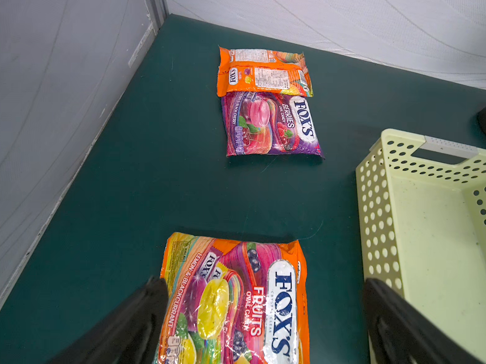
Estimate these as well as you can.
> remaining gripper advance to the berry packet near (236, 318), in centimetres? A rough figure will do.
7
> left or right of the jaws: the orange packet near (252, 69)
left
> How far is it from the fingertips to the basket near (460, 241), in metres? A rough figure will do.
0.36
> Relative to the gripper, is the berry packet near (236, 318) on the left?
yes
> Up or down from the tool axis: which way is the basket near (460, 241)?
down
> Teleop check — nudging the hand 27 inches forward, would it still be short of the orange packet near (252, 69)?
no
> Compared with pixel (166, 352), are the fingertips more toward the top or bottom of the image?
top
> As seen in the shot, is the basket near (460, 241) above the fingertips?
yes
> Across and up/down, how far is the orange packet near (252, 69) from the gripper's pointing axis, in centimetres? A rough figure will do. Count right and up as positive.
-2, 7
